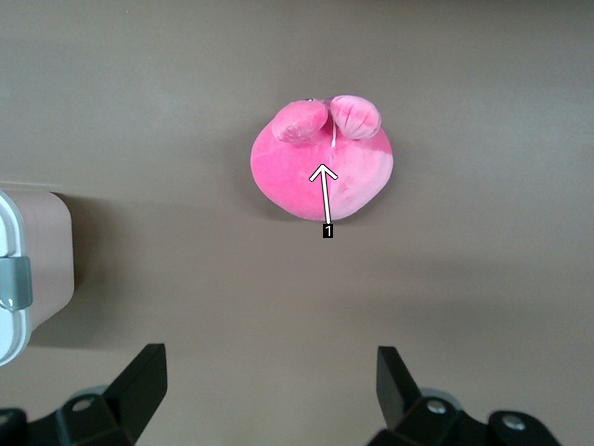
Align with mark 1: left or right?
Right
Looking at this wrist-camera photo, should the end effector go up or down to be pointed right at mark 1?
Up
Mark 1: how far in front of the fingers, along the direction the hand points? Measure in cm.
25 cm
